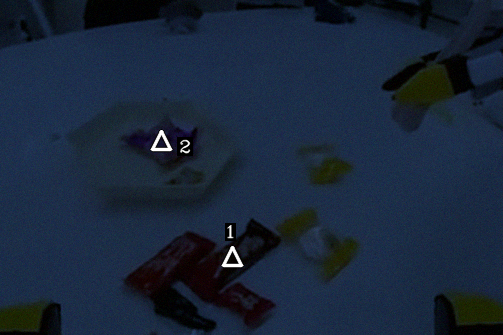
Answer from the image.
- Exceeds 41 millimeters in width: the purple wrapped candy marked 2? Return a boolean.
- True
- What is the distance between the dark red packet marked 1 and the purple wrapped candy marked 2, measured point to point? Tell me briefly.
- Approximately 198 millimeters.
